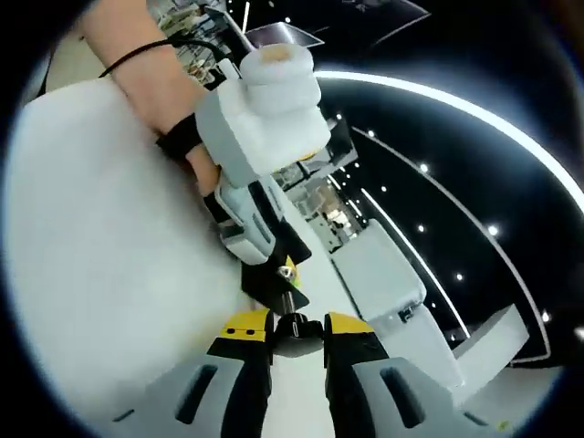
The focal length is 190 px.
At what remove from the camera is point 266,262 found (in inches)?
5.73

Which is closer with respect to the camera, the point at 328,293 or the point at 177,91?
the point at 177,91

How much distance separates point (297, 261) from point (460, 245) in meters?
4.24

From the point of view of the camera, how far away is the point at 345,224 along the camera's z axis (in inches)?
177.25

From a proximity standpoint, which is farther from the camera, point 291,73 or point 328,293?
point 328,293

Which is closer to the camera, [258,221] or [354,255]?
[258,221]

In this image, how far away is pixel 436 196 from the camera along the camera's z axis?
10.224ft

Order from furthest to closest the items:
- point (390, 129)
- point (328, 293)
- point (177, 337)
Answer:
1. point (390, 129)
2. point (328, 293)
3. point (177, 337)

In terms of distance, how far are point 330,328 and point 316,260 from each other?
43.3 cm

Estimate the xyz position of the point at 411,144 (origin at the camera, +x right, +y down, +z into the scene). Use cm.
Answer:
(204.3, -139.2, 291.3)

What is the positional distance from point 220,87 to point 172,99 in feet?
0.15

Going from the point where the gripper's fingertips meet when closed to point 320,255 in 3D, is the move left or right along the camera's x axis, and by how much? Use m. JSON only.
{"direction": "right", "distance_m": 0.057}

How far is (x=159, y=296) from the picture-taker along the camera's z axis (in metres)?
0.07

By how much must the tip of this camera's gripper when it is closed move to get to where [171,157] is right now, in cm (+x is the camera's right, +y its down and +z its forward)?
(-12.2, -10.9, 0.4)

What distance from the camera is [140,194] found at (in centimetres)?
8.4

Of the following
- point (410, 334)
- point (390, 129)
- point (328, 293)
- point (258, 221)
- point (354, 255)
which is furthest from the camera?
point (390, 129)

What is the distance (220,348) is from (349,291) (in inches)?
30.92

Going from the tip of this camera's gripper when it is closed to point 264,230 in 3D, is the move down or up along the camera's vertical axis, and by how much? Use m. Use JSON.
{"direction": "up", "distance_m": 0.048}

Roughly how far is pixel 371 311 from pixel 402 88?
2.56m

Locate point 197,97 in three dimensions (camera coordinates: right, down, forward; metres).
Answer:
(-0.069, -0.083, 0.096)

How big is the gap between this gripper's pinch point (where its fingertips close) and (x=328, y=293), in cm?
31.0

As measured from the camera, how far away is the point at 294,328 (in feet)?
0.31

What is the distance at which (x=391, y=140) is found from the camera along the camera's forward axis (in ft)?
11.15

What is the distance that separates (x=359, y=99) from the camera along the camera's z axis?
3435 mm

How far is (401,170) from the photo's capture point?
3.81m

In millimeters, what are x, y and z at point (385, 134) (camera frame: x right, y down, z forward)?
(1781, -1802, 3478)

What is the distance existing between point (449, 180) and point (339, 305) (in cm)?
318.8
